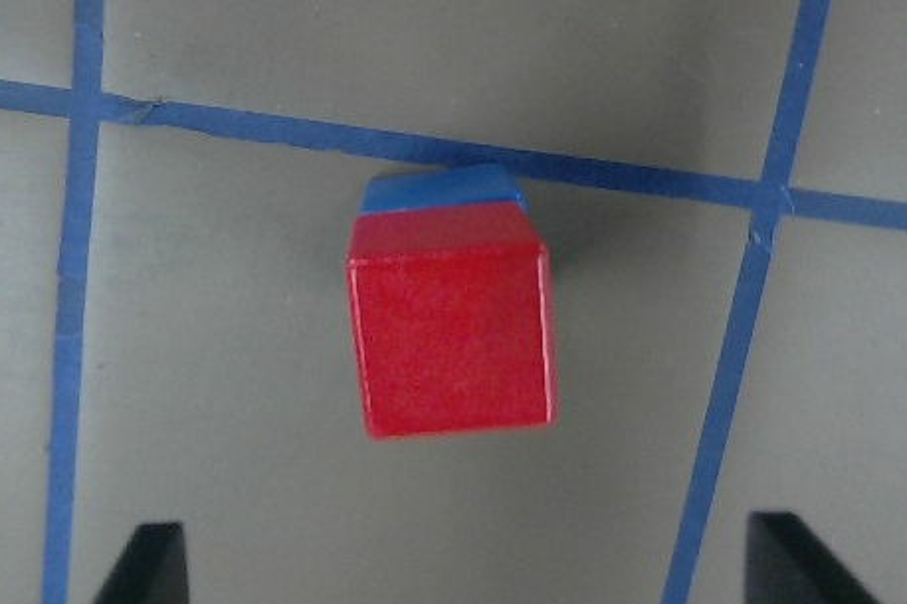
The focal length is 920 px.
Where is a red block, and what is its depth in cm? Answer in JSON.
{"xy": [448, 280], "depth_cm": 22.5}
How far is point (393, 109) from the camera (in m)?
0.313
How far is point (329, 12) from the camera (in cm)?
30.6
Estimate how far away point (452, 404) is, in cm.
23.2
